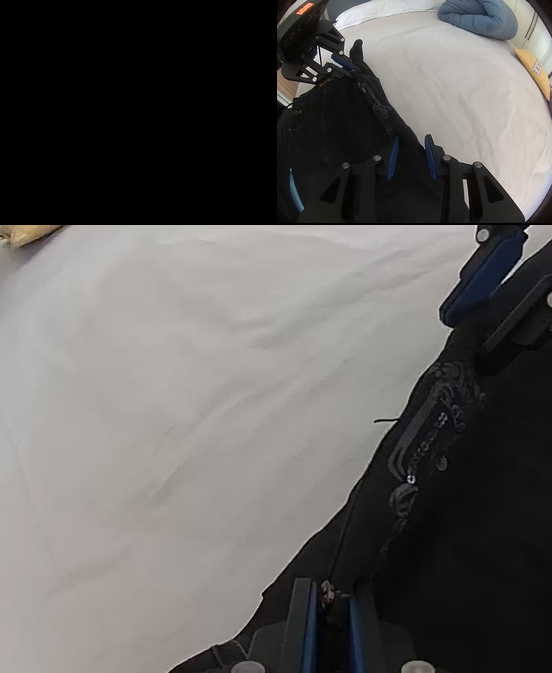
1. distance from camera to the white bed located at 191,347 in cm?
31.5 centimeters
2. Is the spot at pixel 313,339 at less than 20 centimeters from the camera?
no
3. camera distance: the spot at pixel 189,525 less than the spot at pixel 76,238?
yes
